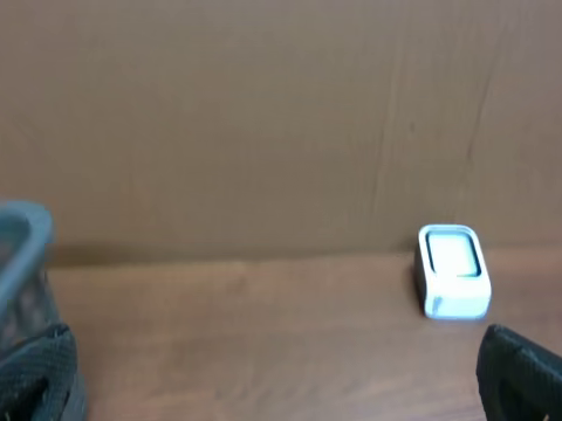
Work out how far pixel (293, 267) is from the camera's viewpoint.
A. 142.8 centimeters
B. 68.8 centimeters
B

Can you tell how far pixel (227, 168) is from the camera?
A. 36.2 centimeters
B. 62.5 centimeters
B

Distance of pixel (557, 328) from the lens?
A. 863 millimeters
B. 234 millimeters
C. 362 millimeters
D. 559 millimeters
D

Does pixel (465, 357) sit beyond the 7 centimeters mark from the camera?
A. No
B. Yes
B

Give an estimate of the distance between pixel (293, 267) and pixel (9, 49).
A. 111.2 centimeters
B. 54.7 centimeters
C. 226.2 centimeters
B

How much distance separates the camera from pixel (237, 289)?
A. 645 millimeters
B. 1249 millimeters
A

